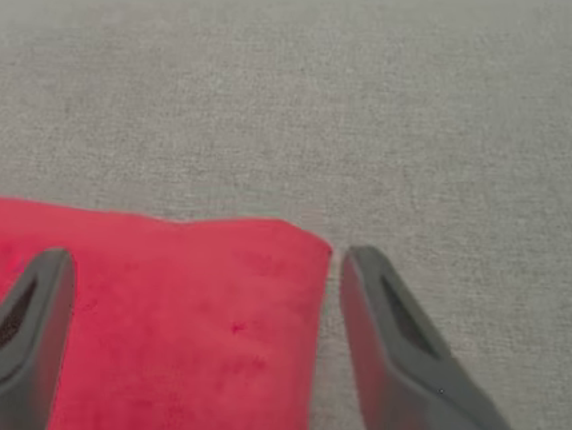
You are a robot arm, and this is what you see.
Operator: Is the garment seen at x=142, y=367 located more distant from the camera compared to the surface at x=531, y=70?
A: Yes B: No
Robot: B
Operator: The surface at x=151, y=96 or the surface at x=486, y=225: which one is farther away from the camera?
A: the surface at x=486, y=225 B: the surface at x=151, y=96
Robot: B
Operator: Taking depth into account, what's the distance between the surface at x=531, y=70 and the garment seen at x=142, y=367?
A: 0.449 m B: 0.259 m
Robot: B
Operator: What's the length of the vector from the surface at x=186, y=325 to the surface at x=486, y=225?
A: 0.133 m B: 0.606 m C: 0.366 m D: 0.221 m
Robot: A
